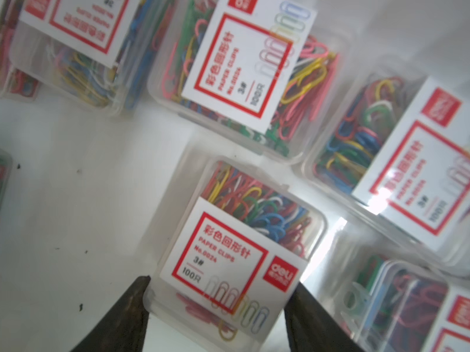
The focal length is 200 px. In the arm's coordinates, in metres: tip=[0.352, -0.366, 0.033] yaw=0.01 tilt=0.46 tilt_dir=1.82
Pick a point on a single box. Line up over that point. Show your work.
Single box: at (241, 243)
Where the gripper would land: (215, 287)
Error right in the picture ≈ 0.011 m
Error up in the picture ≈ 0.026 m
Picture right, in the arm's axes = (cos(yaw), sin(yaw)) = (cos(0.01), sin(0.01)) = (1.000, 0.010)
Picture up, in the arm's axes = (-sin(yaw), cos(yaw)) = (-0.010, 1.000)
Move = error right × picture right + error up × picture up = 0.011 × (1.000, 0.010) + 0.026 × (-0.010, 1.000) = (0.011, 0.026) m
Target = tip + move = (0.352, -0.366) + (0.011, 0.026) = (0.363, -0.340) m
Distance to move = √(0.011² + 0.026²) = 0.028 m
Already lined up (within 0.02 m)? 0.028 ≥ 0.02, so no
